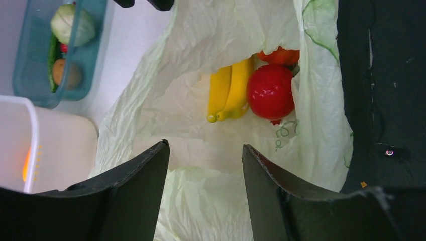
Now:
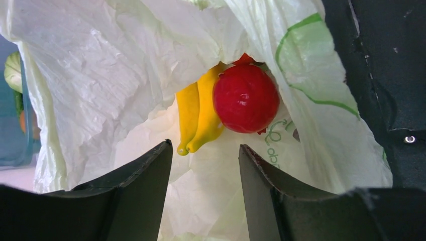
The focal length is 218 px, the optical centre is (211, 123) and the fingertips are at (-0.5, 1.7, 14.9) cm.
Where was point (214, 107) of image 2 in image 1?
[246, 93]
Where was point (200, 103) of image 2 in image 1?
[231, 87]
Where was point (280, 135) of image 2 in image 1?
[288, 132]
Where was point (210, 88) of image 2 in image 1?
[242, 77]
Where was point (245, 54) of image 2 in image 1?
[282, 50]
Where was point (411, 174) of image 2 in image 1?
[384, 180]
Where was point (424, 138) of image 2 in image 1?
[400, 154]
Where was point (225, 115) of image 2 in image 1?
[254, 100]
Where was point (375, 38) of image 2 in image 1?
[381, 72]
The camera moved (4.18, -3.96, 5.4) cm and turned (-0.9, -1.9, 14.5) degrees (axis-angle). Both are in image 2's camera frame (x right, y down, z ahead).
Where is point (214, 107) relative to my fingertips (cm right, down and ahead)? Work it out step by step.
Match in image 1: (246, 93)
Lens distortion: small
With the camera's turn undone = (246, 93) rotated by (0.9, 1.9, -14.5) degrees = (244, 81)
Shift in x = 244 - 214 = 30 px
Pixels from centre = 244 - 211 = 33 px
Depth = (focal length * move right - pixels from centre * move ahead) / shift = (218 * 4.18 - 33 * 5.4) / 30 = (911.24 - 178.2) / 30 = 733.04 / 30 = 24.4 cm
Right of the camera = (x - centre x) * depth / focal length = (214 - 211) * 24.4 / 218 = 0.3 cm
Down from the camera = (y - centre y) * depth / focal length = (107 - 123) * 24.4 / 218 = -1.8 cm
Offset = (right, down, depth) - fingertips = (0.3, -1.8, 24.4) - (-0.5, 1.7, 14.9) = (0.8, -3.5, 9.5) cm
Between the fingers? no
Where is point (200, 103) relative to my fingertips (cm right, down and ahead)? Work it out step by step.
Match in image 1: (231, 87)
Lens distortion: small
With the camera's turn undone = (231, 87) rotated by (0.9, 1.9, -14.5) degrees = (228, 79)
Shift in x = 228 - 200 = 28 px
Pixels from centre = 228 - 211 = 17 px
Depth = (focal length * move right - pixels from centre * move ahead) / shift = (218 * 4.18 - 17 * 5.4) / 28 = (911.24 - 91.8) / 28 = 819.44 / 28 = 29.3 cm
Right of the camera = (x - centre x) * depth / focal length = (200 - 211) * 29.3 / 218 = -1.5 cm
Down from the camera = (y - centre y) * depth / focal length = (103 - 123) * 29.3 / 218 = -2.7 cm
Offset = (right, down, depth) - fingertips = (-1.5, -2.7, 29.3) - (-0.5, 1.7, 14.9) = (-1.0, -4.4, 14.4) cm
Between the fingers? no
